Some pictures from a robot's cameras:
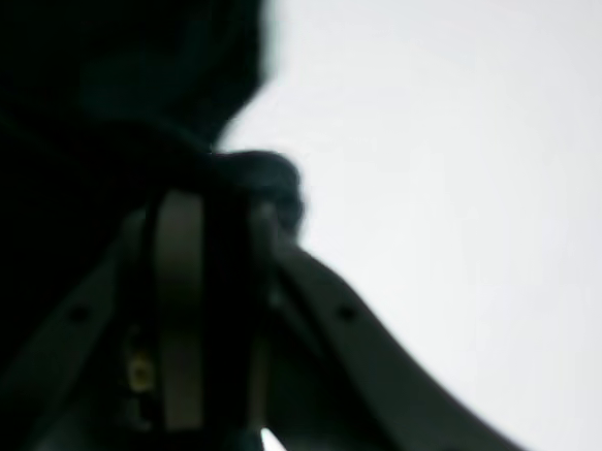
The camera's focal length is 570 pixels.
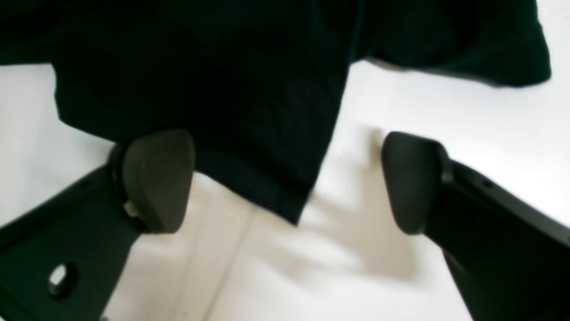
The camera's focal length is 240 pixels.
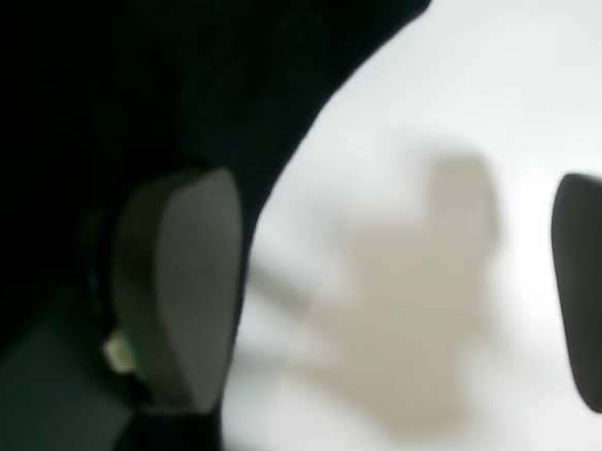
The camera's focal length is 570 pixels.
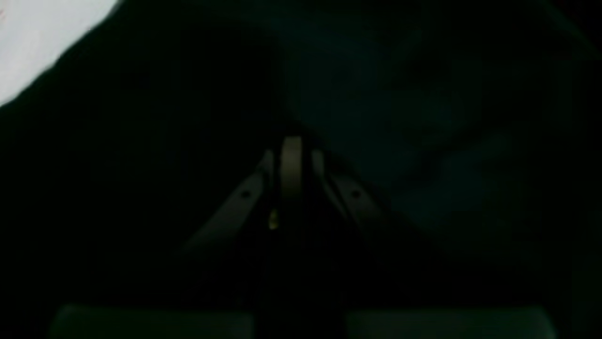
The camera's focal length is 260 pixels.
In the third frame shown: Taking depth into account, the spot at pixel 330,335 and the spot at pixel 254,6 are 7cm apart.
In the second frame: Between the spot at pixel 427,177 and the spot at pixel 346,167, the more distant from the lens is the spot at pixel 346,167.
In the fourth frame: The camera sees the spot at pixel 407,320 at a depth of 4cm.
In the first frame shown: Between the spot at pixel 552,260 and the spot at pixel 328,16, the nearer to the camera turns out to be the spot at pixel 328,16.
